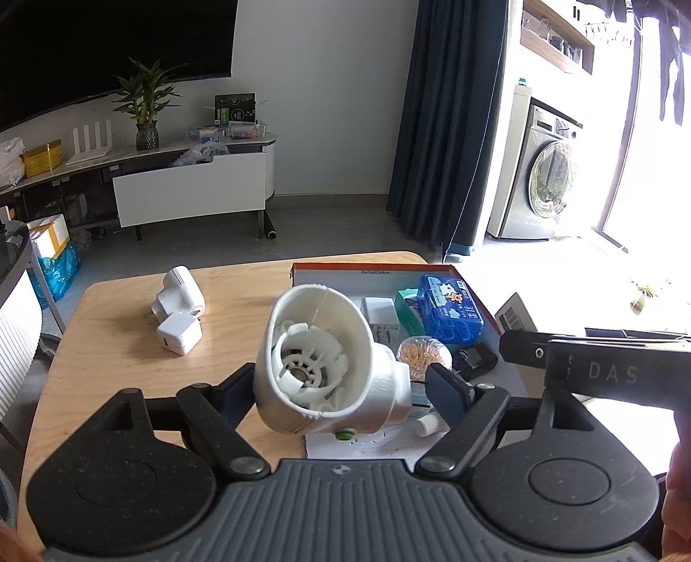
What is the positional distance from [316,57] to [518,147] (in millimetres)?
1033

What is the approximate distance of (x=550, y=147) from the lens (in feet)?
4.27

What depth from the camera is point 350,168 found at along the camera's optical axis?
1.56 meters

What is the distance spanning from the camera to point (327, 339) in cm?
11.6

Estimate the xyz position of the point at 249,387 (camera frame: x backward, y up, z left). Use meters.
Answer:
(-0.120, -0.036, 0.037)

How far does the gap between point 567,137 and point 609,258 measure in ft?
3.29

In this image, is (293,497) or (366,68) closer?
(293,497)

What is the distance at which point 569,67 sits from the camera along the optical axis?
1.44 m

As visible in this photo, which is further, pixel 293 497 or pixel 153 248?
pixel 153 248

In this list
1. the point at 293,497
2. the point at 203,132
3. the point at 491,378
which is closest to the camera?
the point at 293,497

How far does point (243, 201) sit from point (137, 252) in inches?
20.39

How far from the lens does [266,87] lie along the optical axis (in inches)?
46.60

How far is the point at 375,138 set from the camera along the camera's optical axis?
58.22 inches

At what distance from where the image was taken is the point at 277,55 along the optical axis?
109.8cm

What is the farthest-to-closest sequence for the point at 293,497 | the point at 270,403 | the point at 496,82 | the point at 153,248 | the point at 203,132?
the point at 153,248, the point at 203,132, the point at 496,82, the point at 270,403, the point at 293,497

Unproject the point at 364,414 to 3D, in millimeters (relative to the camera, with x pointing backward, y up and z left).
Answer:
(-109, -42, -7)

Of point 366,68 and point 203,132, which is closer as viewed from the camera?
point 203,132

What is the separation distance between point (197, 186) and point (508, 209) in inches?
56.46

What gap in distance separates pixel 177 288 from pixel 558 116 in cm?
183.6

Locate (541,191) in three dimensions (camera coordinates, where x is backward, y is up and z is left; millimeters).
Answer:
(-1458, 568, -1080)

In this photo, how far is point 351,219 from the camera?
5.027ft

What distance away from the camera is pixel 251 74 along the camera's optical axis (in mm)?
1121

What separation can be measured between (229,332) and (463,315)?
249 millimetres
